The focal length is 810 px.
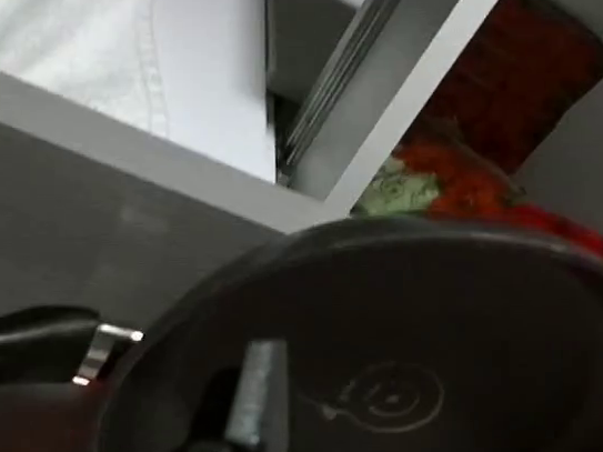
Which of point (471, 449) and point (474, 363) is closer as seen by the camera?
point (474, 363)

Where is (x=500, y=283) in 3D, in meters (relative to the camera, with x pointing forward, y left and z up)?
(0.372, -0.092, -0.027)

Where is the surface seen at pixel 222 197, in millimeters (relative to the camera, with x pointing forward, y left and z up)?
(368, 35, 13)

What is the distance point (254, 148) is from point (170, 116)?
0.199 ft

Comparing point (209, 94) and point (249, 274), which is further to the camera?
point (209, 94)

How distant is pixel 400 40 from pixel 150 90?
0.153 metres

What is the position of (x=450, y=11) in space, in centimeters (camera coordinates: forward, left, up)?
(40.8, -7.4, 10.6)

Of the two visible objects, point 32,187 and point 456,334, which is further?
point 456,334

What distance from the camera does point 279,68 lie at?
661 millimetres

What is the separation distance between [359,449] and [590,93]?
0.282m

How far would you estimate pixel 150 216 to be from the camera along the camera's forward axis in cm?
36.7

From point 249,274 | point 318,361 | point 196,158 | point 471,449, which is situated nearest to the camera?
point 249,274

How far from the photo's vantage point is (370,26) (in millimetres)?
510

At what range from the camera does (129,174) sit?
0.354 metres

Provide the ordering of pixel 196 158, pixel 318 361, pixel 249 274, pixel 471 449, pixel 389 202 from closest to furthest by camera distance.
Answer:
pixel 249 274
pixel 196 158
pixel 318 361
pixel 471 449
pixel 389 202

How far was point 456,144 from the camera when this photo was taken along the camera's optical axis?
558 millimetres

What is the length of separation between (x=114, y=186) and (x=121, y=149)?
0.053 feet

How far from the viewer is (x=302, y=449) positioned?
0.469 metres

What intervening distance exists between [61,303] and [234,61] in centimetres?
29.7

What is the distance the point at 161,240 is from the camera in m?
0.376

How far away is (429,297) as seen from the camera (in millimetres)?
389

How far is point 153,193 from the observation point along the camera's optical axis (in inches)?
14.16

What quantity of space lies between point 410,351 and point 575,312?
3.46 inches
